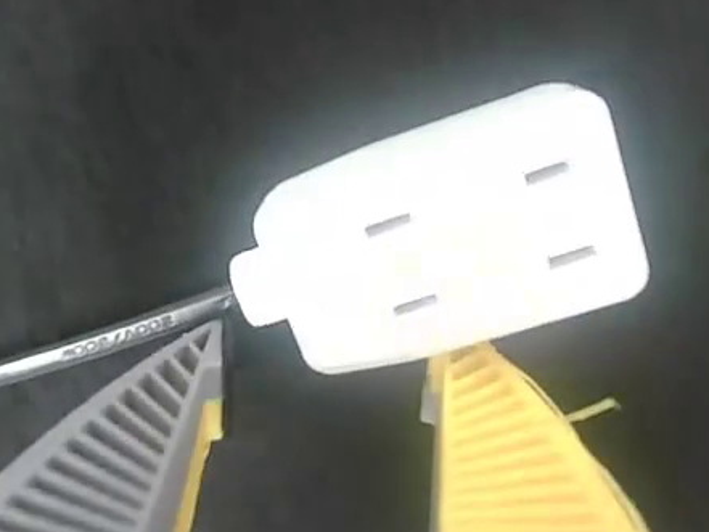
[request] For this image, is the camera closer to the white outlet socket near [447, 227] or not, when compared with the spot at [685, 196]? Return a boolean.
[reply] true
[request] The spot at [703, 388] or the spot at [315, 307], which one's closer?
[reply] the spot at [315, 307]
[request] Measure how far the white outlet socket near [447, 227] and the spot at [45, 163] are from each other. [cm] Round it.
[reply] about 7cm
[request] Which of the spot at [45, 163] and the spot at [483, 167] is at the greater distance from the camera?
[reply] the spot at [45, 163]
